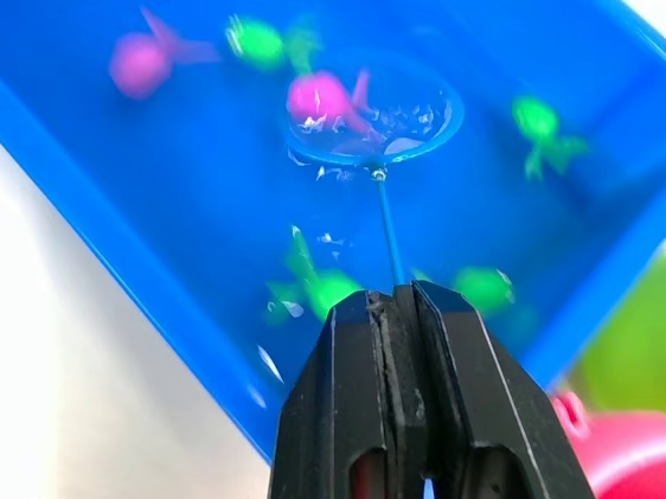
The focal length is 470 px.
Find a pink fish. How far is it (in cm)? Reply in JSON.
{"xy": [142, 59], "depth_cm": 17.4}
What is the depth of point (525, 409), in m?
0.061
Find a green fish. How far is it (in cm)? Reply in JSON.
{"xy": [538, 121], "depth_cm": 21.1}
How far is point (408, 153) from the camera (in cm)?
18.7
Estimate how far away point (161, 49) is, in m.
0.180
